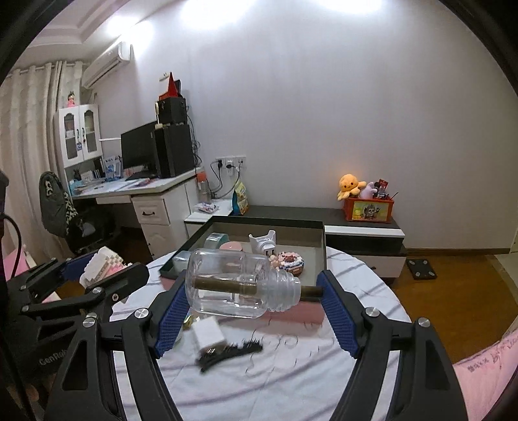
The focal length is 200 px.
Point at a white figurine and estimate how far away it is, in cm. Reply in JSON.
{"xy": [263, 244], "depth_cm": 37.1}
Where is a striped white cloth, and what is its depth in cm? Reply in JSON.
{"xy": [297, 379], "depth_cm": 17.8}
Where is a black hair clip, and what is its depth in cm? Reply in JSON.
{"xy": [213, 356], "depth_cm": 21.0}
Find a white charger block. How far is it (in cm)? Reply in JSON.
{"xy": [209, 336], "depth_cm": 22.9}
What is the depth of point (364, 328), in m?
0.065
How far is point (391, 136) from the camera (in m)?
1.040
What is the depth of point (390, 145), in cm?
106.8
